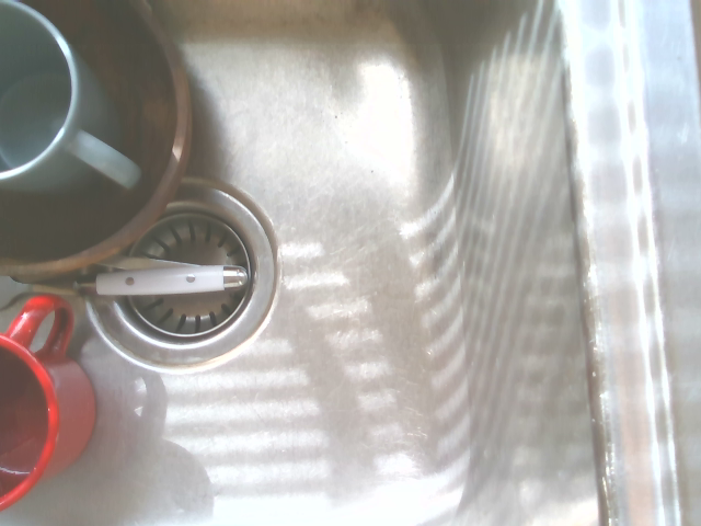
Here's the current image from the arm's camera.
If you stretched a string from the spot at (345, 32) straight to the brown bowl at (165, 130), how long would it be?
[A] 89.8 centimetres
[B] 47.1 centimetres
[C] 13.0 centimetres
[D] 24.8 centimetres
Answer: C
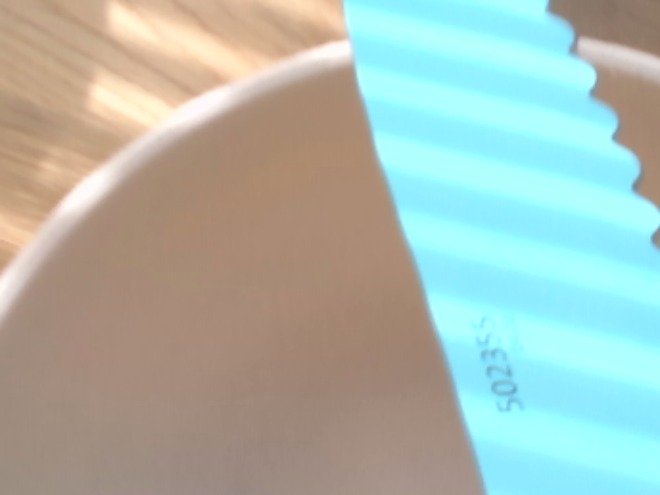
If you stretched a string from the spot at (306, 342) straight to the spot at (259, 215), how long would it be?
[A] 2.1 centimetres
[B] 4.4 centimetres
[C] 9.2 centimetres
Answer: B
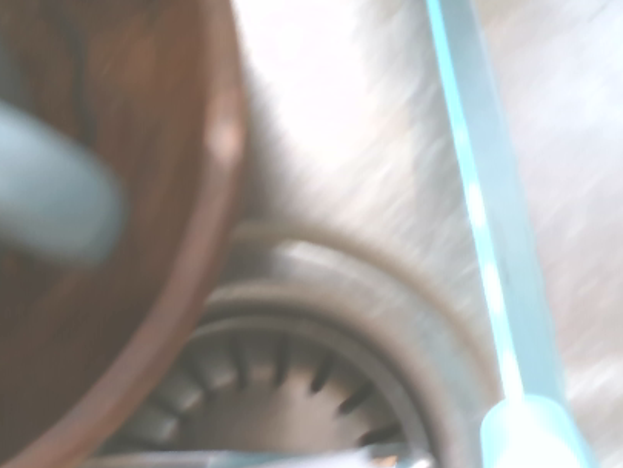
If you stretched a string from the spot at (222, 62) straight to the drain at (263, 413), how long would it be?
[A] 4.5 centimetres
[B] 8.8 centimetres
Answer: B
